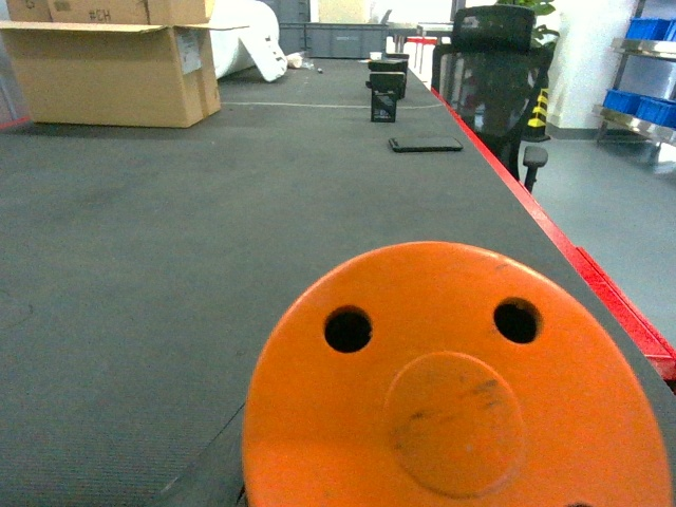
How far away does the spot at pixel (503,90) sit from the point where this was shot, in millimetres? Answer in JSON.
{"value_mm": 1799}
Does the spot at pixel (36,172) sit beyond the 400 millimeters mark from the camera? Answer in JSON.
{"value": true}
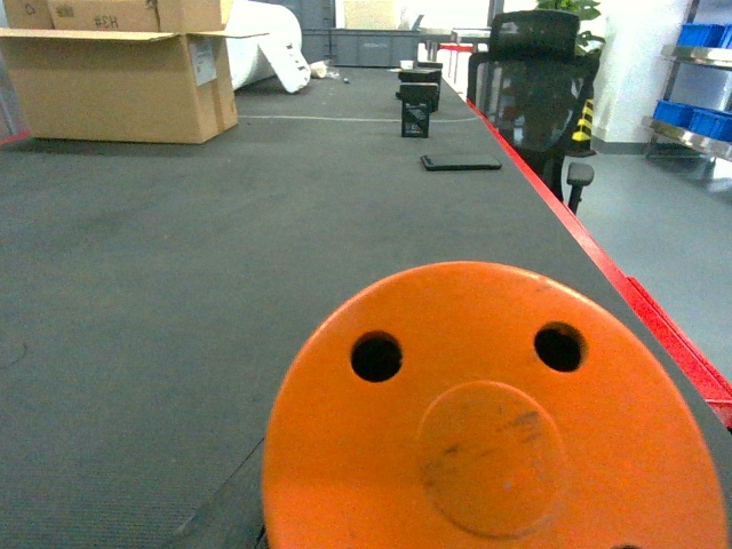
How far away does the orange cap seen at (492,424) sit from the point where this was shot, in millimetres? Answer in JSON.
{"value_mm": 78}
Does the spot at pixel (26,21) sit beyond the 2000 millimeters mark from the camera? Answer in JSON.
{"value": false}
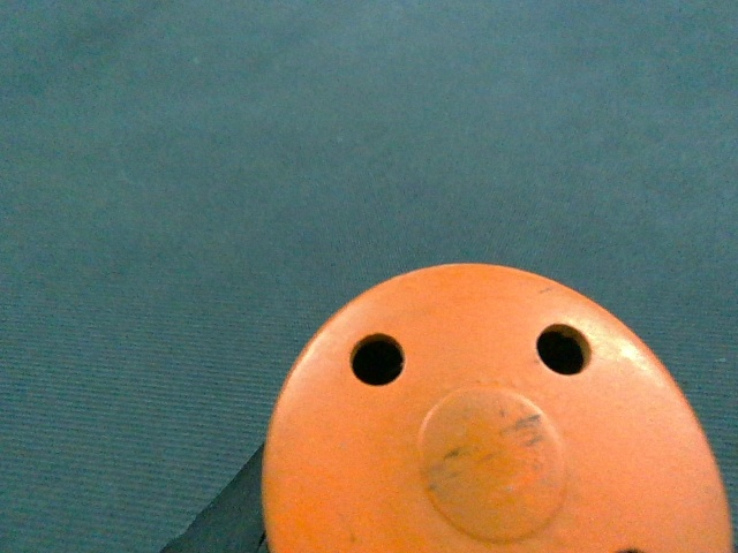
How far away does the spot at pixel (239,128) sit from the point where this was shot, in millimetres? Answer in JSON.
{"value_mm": 333}
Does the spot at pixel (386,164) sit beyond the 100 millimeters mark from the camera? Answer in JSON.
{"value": true}
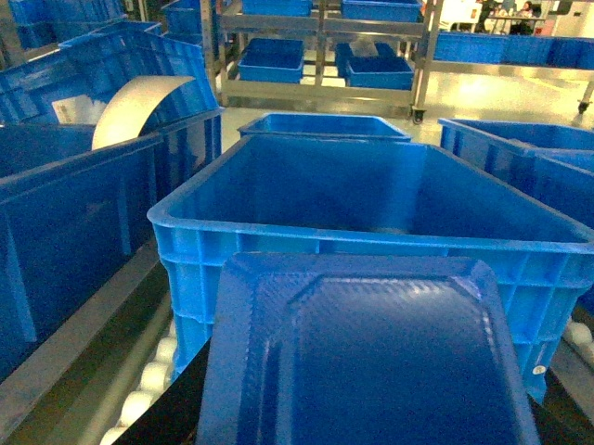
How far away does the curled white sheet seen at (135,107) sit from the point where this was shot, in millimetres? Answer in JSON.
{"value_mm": 562}
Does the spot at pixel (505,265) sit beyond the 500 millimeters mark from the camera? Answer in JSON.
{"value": false}
